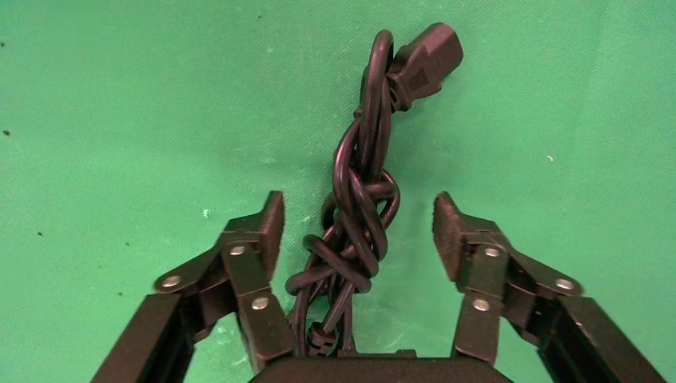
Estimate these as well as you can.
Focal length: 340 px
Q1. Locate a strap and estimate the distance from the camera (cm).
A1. no strap visible

Q2. At what distance from the camera does the spot at (148, 325) appear, in cm?
A2. 8.5 cm

Q3. What's the depth to the green cloth at (120, 104), in cm?
A3. 16.9 cm

